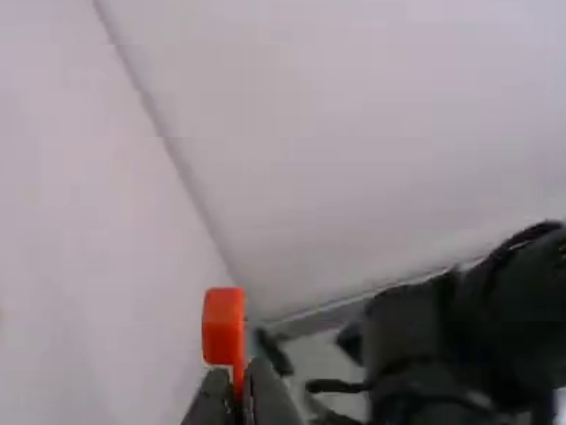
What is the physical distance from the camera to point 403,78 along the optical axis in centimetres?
89.3

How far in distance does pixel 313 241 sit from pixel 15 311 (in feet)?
1.933

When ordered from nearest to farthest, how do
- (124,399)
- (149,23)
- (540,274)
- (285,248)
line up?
(540,274) → (124,399) → (149,23) → (285,248)

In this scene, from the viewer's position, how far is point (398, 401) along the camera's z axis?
0.252 meters

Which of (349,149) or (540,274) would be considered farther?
(349,149)

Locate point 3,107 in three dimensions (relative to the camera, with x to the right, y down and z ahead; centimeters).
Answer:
(-30.9, -11.6, 59.2)

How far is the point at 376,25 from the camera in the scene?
0.865 meters

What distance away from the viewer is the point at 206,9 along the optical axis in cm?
88.0

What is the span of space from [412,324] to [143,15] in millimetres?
777

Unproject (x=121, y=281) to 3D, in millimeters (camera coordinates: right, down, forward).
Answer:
(-205, 88, 705)

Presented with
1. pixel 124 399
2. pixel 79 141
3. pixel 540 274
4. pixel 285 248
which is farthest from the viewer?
pixel 285 248

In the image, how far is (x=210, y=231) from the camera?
3.370 feet

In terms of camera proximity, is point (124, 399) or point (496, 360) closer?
point (496, 360)

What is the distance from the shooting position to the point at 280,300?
106.9cm

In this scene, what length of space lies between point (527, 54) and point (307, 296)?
545 mm

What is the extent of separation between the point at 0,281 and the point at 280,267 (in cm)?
59.5

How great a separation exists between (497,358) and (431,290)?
0.050 meters

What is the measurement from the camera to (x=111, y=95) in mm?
848

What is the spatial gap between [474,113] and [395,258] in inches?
11.13

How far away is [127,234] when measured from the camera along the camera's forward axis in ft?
2.477

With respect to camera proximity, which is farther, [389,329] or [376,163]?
[376,163]

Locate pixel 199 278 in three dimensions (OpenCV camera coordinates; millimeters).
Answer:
(-139, 109, 926)

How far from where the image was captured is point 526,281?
0.258 m
